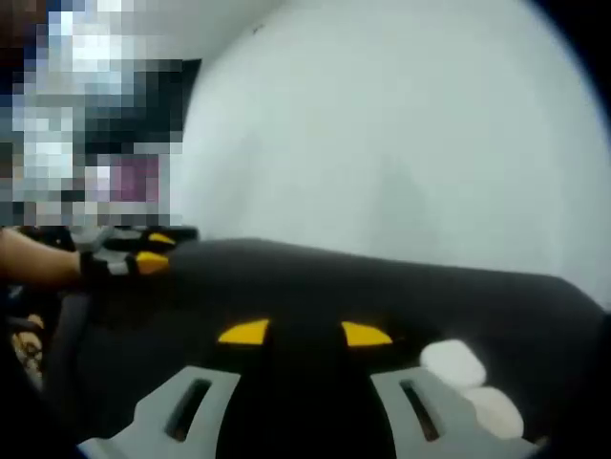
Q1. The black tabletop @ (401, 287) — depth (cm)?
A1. Depth: 31 centimeters.

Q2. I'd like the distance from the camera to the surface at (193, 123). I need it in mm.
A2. About 1408 millimeters.

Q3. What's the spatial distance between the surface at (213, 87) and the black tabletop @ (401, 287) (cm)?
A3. Roughly 177 centimeters in a straight line.

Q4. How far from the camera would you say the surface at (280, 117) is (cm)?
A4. It's roughly 78 centimeters from the lens.

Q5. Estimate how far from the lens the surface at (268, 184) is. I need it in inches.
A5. 34 inches or so.

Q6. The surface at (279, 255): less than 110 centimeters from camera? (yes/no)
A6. Yes

